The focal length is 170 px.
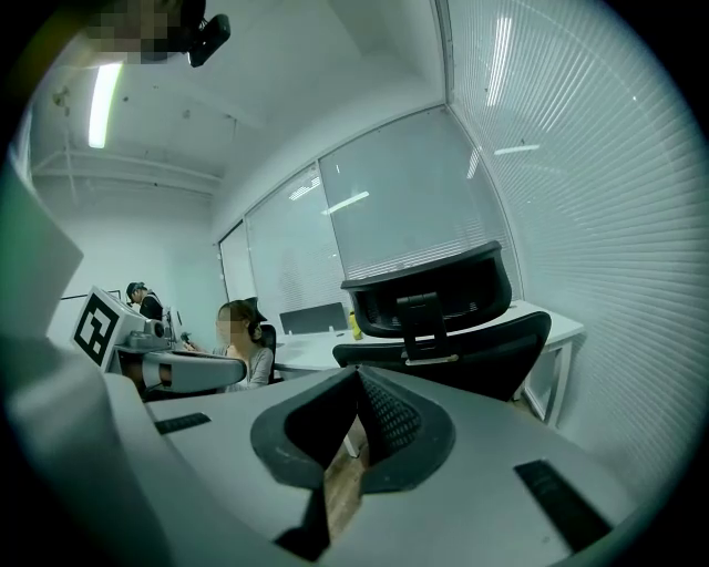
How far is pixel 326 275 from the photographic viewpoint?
4.700 ft

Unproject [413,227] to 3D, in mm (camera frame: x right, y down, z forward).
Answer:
(397, -389, 1109)

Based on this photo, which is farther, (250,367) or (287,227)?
(287,227)

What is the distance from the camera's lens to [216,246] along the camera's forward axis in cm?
233.8

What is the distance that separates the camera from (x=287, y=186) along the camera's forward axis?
1.555m

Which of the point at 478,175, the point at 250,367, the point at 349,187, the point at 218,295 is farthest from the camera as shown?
the point at 218,295

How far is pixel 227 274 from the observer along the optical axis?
7.395ft

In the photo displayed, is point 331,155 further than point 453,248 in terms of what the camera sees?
Yes

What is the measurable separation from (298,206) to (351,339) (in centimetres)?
131.8

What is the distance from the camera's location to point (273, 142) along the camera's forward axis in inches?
63.32

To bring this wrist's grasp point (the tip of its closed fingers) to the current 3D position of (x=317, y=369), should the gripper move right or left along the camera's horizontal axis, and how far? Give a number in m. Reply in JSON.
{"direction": "left", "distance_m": 0.191}

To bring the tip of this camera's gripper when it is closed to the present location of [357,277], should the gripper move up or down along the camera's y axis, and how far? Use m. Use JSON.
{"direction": "up", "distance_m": 0.097}

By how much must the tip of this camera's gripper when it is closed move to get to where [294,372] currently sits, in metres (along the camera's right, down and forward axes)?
(-0.349, 0.456, 0.744)

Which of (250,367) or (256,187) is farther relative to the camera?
(256,187)

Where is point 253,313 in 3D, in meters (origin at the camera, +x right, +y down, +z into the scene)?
(-0.577, 0.172, 0.835)

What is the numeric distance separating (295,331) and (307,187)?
144.2 cm

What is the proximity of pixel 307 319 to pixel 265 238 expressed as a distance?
105.1 cm

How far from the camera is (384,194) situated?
3.833ft

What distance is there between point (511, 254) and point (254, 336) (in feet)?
5.377

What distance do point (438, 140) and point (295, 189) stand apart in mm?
1361

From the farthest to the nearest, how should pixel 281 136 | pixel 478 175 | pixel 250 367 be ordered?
pixel 281 136
pixel 478 175
pixel 250 367

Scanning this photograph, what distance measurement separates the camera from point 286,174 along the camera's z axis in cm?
154.4

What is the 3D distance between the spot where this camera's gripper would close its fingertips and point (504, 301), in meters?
0.302

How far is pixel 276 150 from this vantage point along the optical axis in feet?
5.218

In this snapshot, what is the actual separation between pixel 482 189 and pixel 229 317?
1.728 m

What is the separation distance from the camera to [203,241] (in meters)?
2.183

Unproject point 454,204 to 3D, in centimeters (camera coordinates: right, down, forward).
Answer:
(66.1, -53.4, 98.0)
